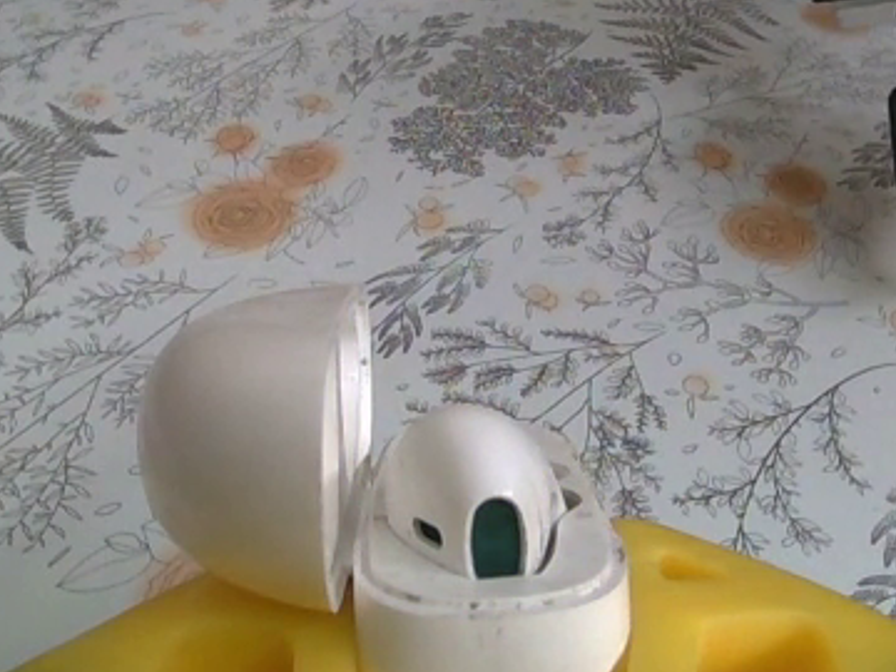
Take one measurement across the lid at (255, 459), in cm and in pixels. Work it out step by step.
True size ≈ 2.2 cm
Endpoints: (255, 297), (255, 591)
Size in the image = 591 − 297 = 294 px
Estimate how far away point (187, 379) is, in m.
0.069
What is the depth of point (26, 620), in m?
0.265
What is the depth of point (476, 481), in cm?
6.7
